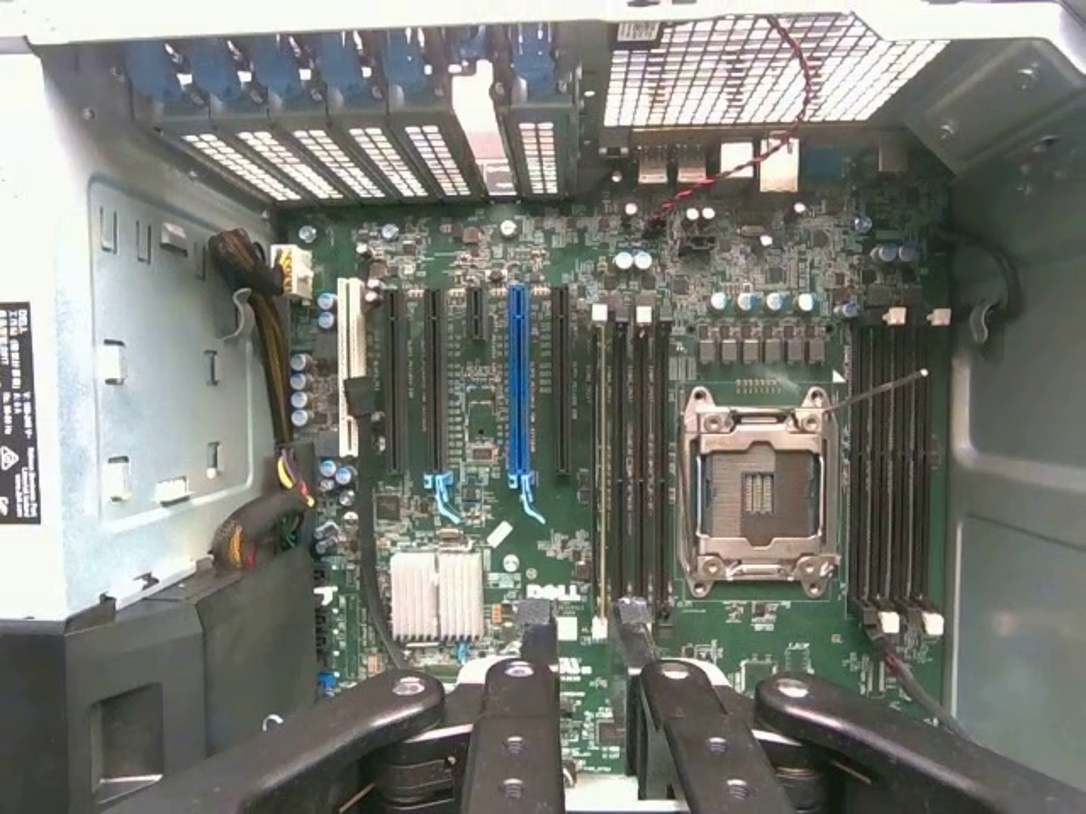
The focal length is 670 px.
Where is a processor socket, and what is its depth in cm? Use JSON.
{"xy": [759, 490], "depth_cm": 32.8}
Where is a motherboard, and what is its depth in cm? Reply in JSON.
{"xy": [613, 372], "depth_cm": 33.0}
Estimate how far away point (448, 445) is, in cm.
33.7
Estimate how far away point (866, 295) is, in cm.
32.3
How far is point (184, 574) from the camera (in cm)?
25.3
